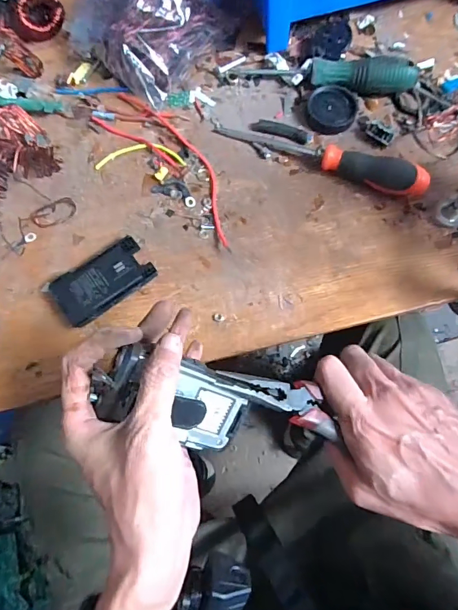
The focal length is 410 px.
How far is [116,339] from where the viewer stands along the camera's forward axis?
256 millimetres

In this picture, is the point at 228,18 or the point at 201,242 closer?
the point at 201,242

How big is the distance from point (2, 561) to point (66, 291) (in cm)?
79.4

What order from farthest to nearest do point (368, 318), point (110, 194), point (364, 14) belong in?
1. point (364, 14)
2. point (110, 194)
3. point (368, 318)

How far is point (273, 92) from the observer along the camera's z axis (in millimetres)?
453

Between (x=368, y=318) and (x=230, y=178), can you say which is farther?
(x=230, y=178)

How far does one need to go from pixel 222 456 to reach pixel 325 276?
0.737 meters

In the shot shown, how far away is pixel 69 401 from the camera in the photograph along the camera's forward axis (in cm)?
25.0

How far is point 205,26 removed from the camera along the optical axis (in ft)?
1.474

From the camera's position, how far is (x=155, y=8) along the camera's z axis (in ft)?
1.351

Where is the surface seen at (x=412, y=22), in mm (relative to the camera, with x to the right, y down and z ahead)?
(216, -333, 481)

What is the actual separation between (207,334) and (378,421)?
0.545 ft

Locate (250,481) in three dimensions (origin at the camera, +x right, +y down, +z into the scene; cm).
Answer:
(5.1, 42.1, 97.6)

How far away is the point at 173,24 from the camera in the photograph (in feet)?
1.375

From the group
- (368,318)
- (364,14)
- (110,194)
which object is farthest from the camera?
(364,14)

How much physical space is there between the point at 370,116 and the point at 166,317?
12.96 inches

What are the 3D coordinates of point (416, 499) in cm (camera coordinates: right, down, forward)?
(12.0, 12.4, 26.1)

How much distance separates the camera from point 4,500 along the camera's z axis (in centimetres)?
93.8

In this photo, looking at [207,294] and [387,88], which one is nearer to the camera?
[207,294]

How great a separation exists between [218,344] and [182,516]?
0.162 meters

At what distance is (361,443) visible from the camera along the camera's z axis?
27.6 centimetres

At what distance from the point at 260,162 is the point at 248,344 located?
0.635 ft

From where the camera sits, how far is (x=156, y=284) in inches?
15.34
